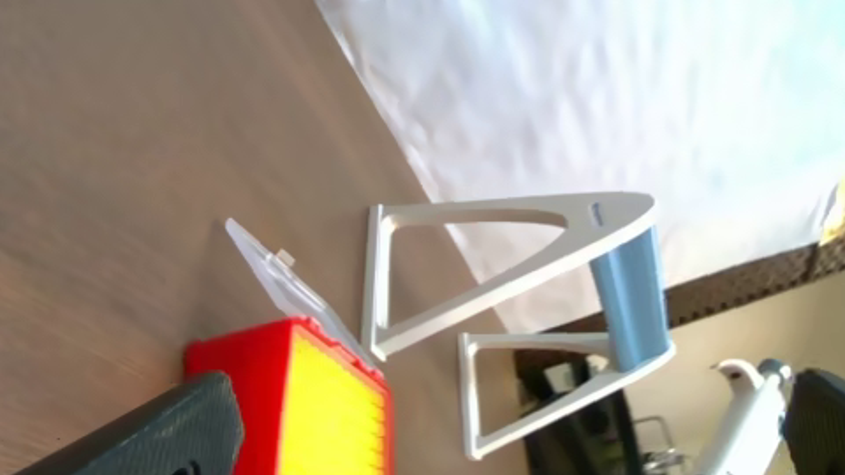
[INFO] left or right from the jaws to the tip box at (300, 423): left
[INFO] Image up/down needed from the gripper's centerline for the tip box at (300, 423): down
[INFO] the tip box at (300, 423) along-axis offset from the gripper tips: 11 cm
